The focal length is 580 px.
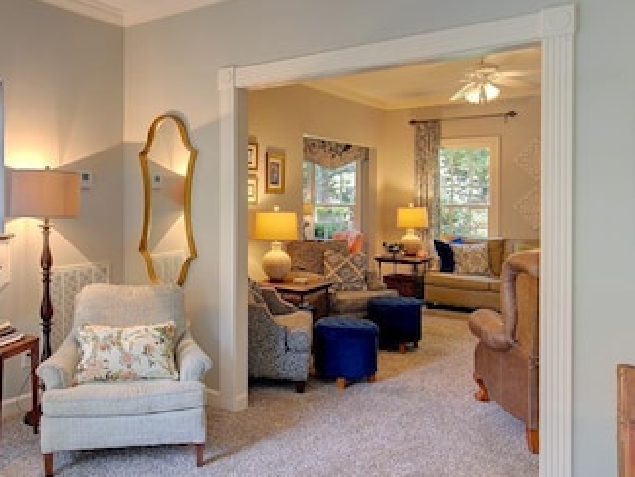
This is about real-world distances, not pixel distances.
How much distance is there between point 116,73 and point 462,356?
3.85 metres

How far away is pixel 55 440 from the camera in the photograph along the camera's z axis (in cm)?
272

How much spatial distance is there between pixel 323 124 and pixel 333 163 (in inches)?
28.6

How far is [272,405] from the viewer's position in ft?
13.0

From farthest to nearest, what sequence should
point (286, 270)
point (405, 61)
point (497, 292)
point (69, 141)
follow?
point (497, 292) > point (286, 270) > point (69, 141) > point (405, 61)

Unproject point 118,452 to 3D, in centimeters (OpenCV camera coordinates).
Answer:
(-111, 118, 307)

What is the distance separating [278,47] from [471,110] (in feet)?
16.5

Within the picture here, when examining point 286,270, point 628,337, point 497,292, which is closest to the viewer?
point 628,337

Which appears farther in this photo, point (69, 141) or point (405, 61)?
point (69, 141)

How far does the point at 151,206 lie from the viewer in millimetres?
4100

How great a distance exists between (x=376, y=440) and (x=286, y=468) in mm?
650

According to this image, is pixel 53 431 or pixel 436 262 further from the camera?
pixel 436 262

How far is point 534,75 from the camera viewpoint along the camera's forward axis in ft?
21.4

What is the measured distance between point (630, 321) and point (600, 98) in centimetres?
96

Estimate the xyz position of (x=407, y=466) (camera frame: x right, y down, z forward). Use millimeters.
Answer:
(446, 1190, 3157)

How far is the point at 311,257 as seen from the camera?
6164 millimetres

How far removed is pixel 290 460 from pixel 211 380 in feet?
3.25

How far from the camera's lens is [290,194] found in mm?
6609

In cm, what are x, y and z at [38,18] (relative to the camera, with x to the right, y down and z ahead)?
(-185, -146, 354)

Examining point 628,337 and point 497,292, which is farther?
point 497,292

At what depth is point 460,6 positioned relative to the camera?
2981 millimetres

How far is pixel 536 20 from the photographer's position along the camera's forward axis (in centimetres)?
279

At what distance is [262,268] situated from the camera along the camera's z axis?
558 centimetres
